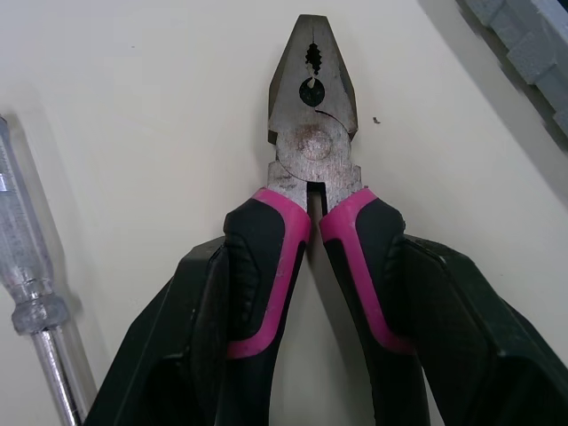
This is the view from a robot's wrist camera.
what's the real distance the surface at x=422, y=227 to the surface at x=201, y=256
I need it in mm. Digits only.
65

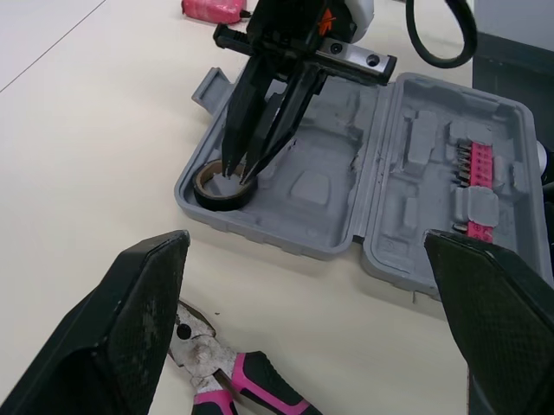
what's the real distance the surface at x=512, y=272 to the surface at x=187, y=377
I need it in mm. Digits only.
167

